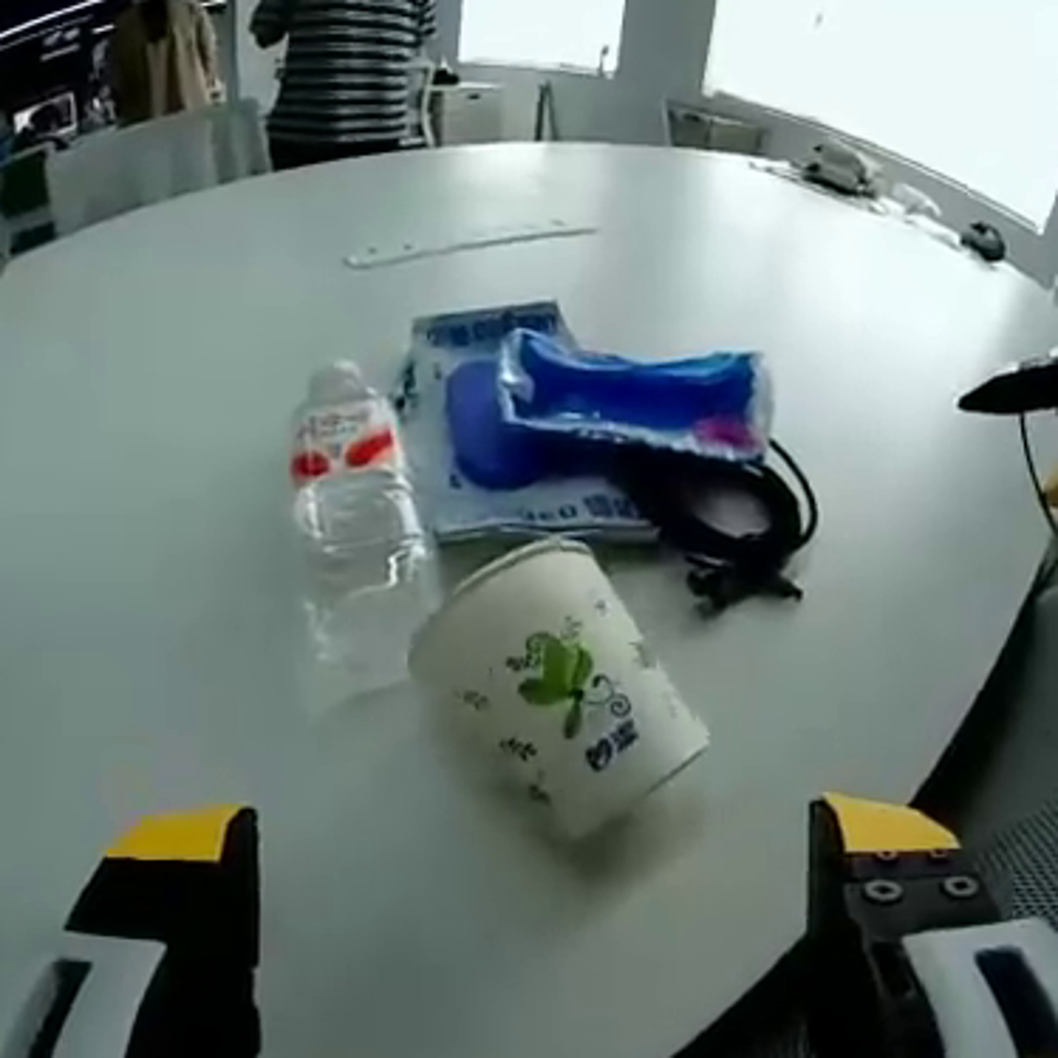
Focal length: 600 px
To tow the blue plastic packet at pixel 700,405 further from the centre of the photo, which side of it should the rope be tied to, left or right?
right
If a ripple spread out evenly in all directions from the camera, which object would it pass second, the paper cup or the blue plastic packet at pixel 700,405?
the blue plastic packet
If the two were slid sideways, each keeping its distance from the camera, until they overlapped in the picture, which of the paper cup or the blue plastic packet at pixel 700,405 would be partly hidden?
the blue plastic packet
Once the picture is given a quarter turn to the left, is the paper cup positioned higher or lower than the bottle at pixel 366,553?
higher
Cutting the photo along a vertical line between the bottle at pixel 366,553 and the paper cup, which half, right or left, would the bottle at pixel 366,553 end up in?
left
